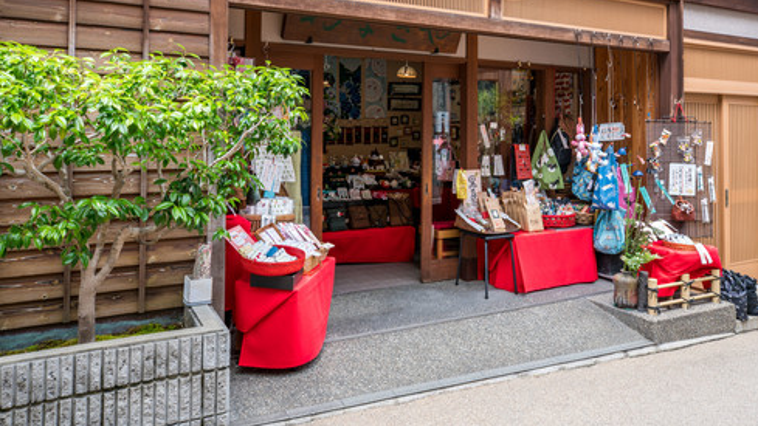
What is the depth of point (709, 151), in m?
6.555
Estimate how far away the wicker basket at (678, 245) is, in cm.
592.2
